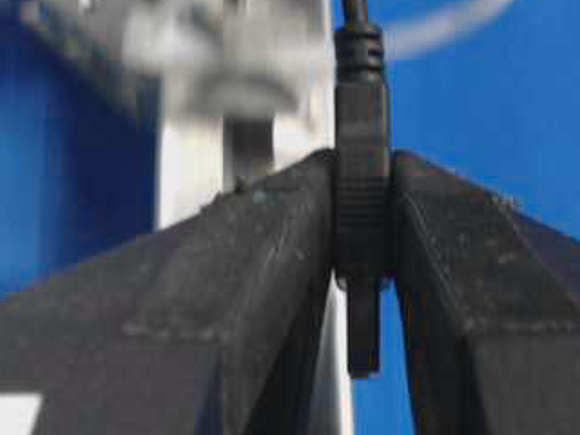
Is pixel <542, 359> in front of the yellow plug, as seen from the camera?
I can't answer that: there isn't a yellow plug in the photo.
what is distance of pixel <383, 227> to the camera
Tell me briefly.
It's 151 mm away.
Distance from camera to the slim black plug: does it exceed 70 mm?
yes
